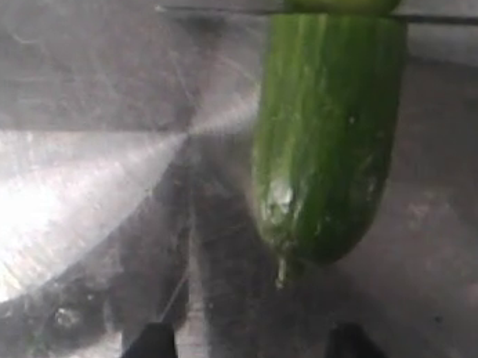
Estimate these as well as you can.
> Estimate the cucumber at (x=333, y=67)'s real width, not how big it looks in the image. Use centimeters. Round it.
I'd estimate 2 cm.
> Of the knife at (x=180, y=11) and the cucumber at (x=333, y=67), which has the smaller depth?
The cucumber is the nearer one.
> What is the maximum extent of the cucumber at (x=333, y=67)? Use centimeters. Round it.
Around 4 cm long.
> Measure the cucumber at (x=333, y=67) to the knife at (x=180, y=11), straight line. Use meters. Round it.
Straight line: 0.04 m.
